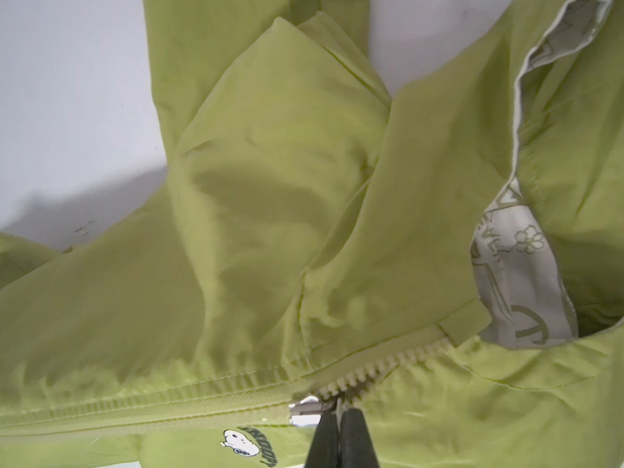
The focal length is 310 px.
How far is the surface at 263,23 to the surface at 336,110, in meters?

0.11 meters

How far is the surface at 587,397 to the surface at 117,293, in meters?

0.29 meters

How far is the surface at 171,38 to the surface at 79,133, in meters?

0.18 meters

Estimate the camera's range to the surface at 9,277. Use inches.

13 inches

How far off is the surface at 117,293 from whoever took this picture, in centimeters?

22 centimeters

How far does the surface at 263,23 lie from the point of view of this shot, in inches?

9 inches

